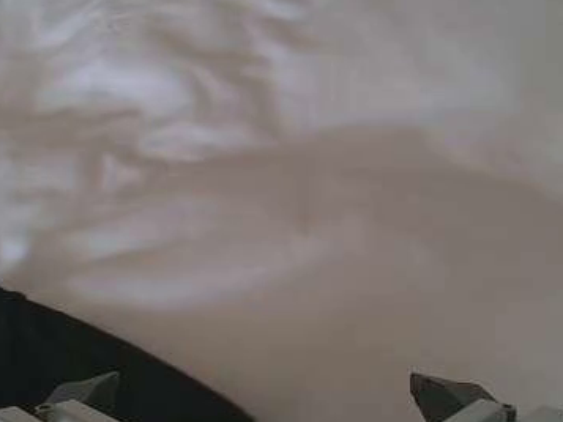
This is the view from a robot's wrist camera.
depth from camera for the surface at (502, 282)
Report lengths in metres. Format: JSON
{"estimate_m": 0.281}
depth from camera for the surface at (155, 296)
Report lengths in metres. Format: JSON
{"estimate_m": 0.308}
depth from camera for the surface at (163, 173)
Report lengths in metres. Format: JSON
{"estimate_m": 0.371}
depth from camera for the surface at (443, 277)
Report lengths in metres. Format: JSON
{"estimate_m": 0.287}
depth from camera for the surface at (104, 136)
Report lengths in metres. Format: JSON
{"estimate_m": 0.403}
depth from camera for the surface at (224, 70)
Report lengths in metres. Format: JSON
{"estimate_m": 0.422}
